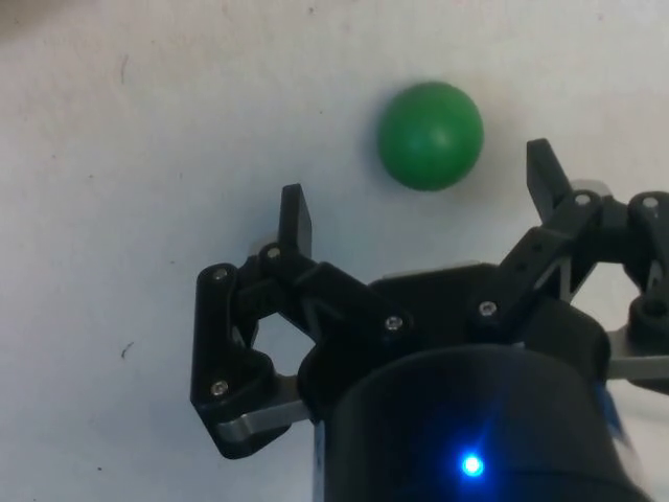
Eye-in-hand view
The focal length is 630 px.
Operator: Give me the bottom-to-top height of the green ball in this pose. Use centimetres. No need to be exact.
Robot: 4
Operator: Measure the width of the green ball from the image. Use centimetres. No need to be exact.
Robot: 4
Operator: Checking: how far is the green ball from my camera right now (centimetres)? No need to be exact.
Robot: 25
